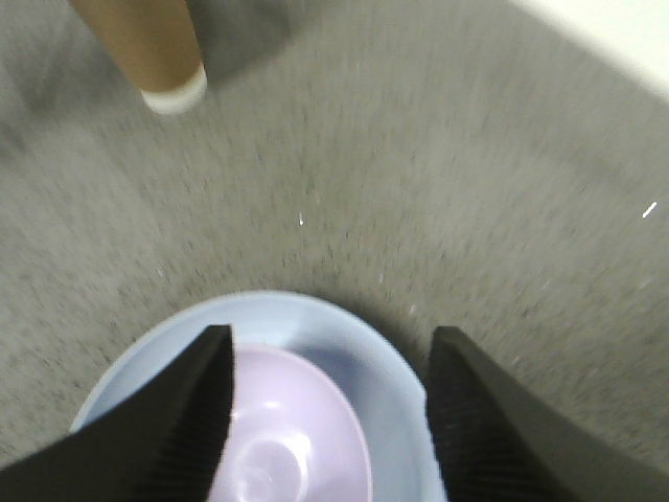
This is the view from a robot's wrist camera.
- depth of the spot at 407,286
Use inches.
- Around 14 inches.
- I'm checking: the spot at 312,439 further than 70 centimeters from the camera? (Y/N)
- N.
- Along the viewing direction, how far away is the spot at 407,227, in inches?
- Around 15 inches.
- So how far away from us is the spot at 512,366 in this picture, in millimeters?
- Around 337 millimeters.
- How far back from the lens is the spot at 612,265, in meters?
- Around 0.37 meters.
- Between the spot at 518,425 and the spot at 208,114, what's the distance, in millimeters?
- Around 422 millimeters.
